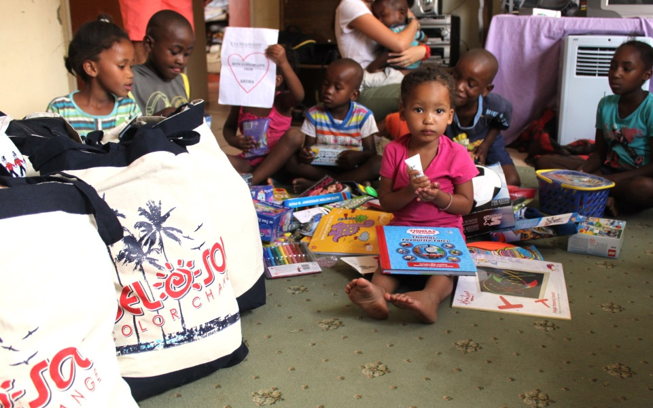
Which is further off, the child holding white paper at pixel (422, 190) or the navy and white tote bag at pixel (172, 249)?
Answer: child holding white paper
Which is further off, the spot at (438, 287) or the spot at (635, 179)?
Answer: spot at (635, 179)
Which is further off, the spot at (452, 296) or the spot at (270, 160)?
Answer: spot at (270, 160)
Need depth of the toy box at pixel (539, 228) from the camera. Report lengths in meters. Number only.
Answer: 2.22
How far is the book with blue cover at pixel (423, 251) from where the picture was taken in meters? Number only.
Answer: 1.95
What distance is there between the navy and white tote bag at pixel (172, 249) and the child holding white paper at pixel (422, 190) in meters? Number only.
Answer: 0.62
